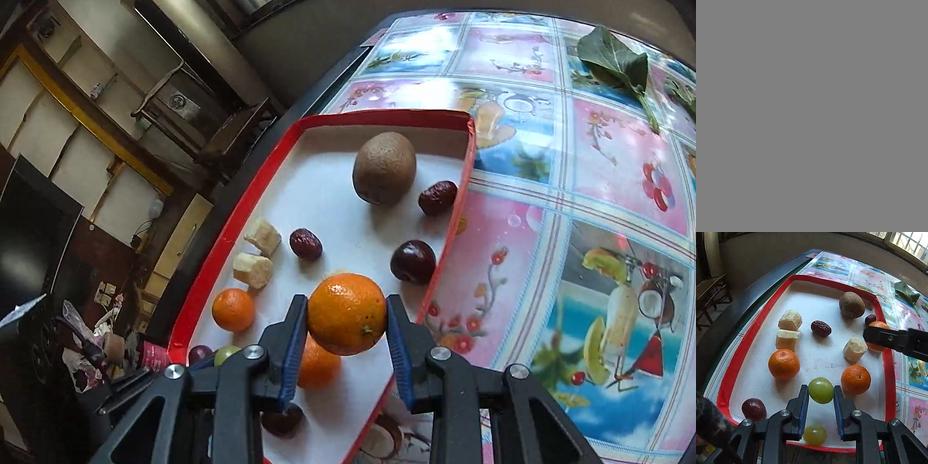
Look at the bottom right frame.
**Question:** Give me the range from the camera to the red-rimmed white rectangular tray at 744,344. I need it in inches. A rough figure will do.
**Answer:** about 6 inches

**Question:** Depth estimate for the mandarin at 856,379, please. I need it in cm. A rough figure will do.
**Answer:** about 14 centimeters

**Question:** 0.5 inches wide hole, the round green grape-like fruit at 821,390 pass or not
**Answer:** no

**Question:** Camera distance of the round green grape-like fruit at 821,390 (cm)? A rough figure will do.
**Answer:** about 11 centimeters

